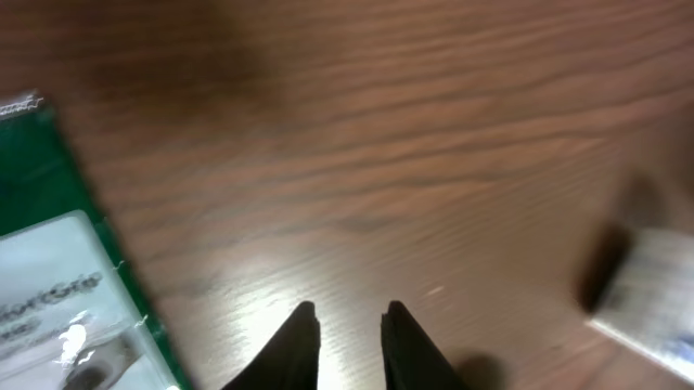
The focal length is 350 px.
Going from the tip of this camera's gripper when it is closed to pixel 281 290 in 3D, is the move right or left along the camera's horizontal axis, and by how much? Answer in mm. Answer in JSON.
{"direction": "left", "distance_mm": 34}

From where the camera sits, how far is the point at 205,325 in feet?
0.558

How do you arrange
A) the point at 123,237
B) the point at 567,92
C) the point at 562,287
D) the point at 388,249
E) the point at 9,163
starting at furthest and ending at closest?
the point at 562,287, the point at 567,92, the point at 388,249, the point at 123,237, the point at 9,163

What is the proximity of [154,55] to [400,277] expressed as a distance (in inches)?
6.52

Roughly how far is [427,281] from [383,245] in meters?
0.041

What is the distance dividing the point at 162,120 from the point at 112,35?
0.036 meters

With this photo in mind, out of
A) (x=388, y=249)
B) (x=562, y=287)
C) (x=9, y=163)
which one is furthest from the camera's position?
(x=562, y=287)

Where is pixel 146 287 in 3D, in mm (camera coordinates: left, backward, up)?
(91, -157, -42)

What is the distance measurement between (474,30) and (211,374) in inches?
9.07

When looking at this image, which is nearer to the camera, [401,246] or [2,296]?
[2,296]

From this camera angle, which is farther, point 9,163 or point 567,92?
point 567,92

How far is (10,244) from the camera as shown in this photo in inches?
4.98

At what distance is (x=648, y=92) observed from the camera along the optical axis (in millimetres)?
261

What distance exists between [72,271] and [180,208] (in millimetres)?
45

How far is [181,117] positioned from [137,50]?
0.099 feet

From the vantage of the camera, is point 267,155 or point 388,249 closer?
point 267,155

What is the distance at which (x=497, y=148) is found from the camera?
0.713 feet

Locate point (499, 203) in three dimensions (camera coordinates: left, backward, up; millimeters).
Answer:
(-96, -226, -5)

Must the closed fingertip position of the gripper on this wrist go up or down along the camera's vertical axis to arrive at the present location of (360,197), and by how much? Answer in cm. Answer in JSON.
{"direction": "up", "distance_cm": 3.2}

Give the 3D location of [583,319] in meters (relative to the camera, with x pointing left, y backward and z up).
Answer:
(-0.188, -0.280, -0.100)

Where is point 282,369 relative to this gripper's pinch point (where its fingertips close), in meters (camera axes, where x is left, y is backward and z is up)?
(0.011, 0.036, 0.004)

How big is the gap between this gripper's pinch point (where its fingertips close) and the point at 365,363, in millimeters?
132

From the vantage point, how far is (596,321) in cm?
27.8

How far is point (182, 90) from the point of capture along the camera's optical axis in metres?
0.149

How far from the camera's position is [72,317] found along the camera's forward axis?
0.448 ft

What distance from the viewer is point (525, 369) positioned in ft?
0.867

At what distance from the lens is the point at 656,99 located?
0.265 metres
